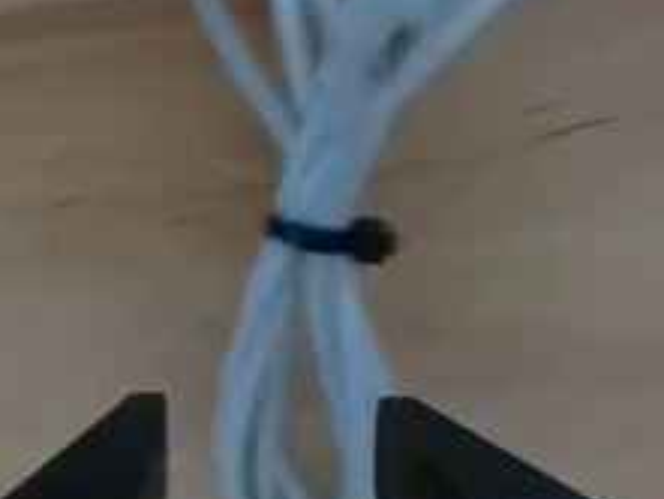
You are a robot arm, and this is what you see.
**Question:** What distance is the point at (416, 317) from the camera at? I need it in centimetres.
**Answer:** 16.9

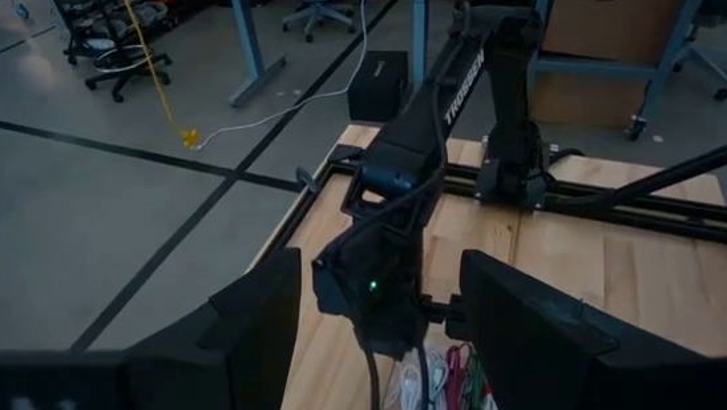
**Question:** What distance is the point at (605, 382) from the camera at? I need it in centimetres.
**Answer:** 5.9

